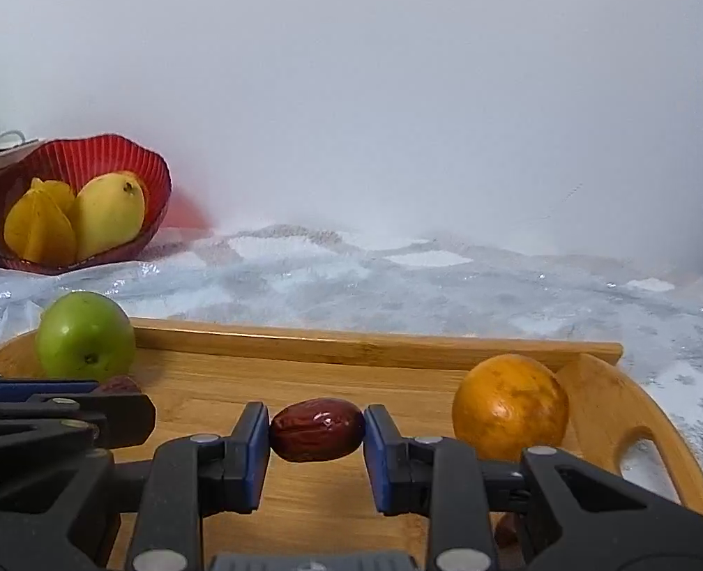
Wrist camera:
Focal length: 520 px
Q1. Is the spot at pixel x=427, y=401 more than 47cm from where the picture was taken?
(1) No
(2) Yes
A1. (1)

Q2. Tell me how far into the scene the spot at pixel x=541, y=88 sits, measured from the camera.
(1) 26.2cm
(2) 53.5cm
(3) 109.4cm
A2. (2)

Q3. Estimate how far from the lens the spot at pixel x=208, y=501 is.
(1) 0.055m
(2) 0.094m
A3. (2)

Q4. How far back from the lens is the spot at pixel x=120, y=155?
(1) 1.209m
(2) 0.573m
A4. (2)

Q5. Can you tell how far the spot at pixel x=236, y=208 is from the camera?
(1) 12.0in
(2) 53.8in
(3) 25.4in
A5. (3)

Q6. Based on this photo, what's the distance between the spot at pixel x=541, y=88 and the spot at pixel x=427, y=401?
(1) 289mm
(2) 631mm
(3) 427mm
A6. (3)

